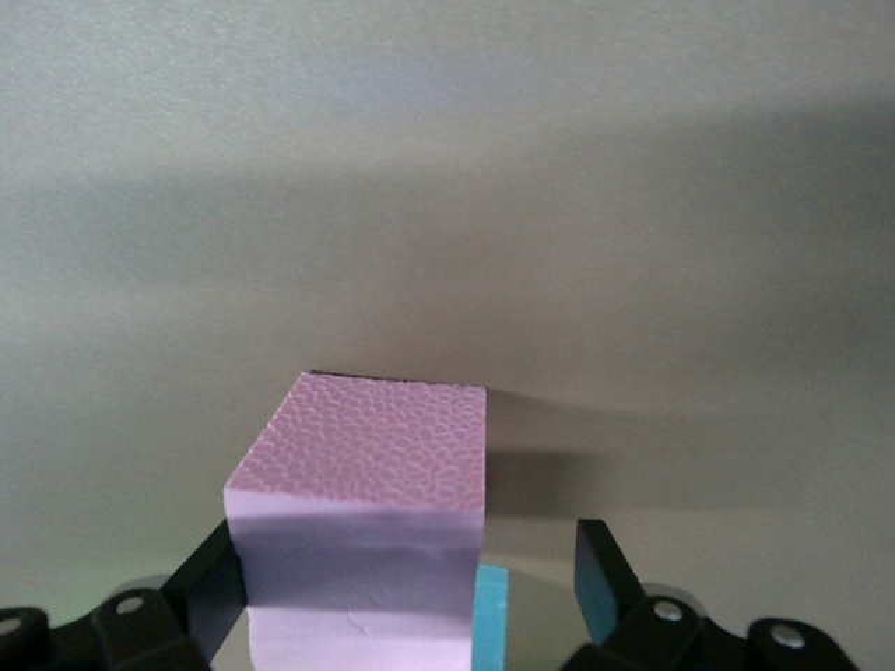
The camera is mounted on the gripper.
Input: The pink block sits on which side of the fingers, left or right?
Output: Left
